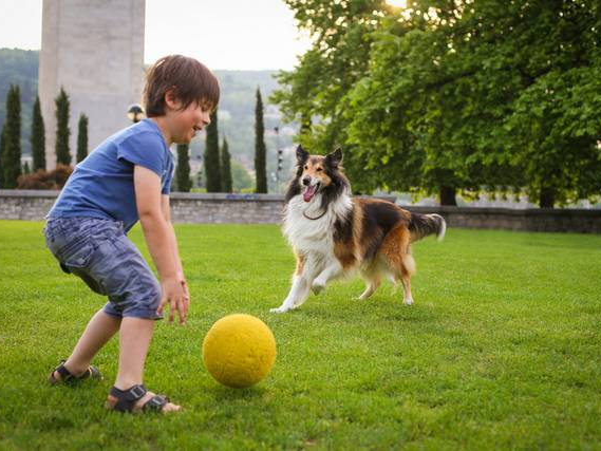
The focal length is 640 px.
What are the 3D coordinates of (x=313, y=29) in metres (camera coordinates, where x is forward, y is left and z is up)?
(28.34, -0.56, 8.64)

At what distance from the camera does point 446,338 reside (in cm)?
561

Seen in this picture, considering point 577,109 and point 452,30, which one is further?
point 452,30

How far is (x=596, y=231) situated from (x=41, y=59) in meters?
35.6

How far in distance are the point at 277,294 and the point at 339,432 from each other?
4907 mm

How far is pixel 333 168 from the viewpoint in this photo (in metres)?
7.30

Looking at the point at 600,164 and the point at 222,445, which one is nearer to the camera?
the point at 222,445

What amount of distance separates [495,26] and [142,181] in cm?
1903

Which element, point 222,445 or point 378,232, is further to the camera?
point 378,232

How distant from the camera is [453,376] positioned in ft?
14.2

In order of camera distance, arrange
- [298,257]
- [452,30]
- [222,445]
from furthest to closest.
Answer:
1. [452,30]
2. [298,257]
3. [222,445]

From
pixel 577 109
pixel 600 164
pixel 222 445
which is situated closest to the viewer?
pixel 222 445

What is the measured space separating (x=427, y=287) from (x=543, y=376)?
4729 millimetres

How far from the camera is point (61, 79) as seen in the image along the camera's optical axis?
4156cm

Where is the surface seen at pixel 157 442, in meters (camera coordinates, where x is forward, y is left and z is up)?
(3.00, 0.66, -1.01)

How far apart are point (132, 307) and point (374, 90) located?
1783 cm

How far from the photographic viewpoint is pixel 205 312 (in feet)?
21.6

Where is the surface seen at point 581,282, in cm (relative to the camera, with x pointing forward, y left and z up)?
(974, -427, -87)

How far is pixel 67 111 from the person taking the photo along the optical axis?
38510mm

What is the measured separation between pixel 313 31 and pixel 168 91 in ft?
85.6

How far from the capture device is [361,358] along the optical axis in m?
4.80

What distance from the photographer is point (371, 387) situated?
4.07m

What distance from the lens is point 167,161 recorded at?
358 cm
